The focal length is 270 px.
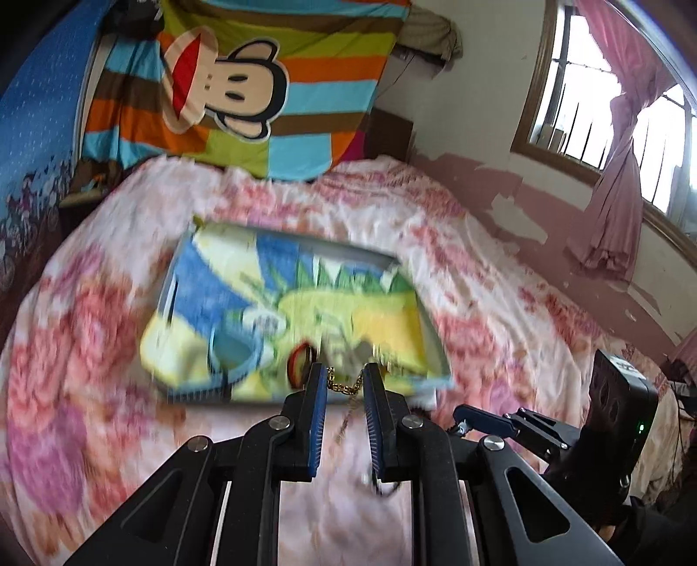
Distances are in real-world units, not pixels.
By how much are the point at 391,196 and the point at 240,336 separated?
1132 mm

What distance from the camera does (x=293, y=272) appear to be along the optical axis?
15.15 inches

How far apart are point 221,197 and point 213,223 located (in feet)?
0.528

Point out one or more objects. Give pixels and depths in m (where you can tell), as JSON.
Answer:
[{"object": "gold chain", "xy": [344, 386]}, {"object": "striped monkey blanket", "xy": [244, 87], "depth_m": 0.944}, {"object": "blue bangle", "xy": [235, 348]}, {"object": "floral bedspread", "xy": [87, 348]}, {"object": "metal tray", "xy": [349, 250], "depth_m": 0.444}]

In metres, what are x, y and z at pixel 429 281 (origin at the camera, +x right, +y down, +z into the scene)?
(0.191, -0.049, 0.576)

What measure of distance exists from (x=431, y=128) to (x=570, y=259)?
1311mm

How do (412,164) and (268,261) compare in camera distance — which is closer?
(268,261)

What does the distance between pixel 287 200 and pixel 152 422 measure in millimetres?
723

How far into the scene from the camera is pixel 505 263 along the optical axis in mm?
868

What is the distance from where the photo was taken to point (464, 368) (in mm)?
378

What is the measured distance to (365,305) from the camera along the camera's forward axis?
1.319 feet

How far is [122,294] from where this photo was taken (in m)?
0.244

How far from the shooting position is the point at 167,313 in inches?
9.38

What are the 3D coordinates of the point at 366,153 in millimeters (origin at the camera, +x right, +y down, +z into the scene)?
(142, -957, 1507)

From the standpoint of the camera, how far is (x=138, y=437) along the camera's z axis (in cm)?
16.0

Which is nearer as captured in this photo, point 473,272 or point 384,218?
point 473,272

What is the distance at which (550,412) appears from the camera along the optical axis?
1.118 ft

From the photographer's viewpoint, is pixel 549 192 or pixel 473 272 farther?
pixel 549 192
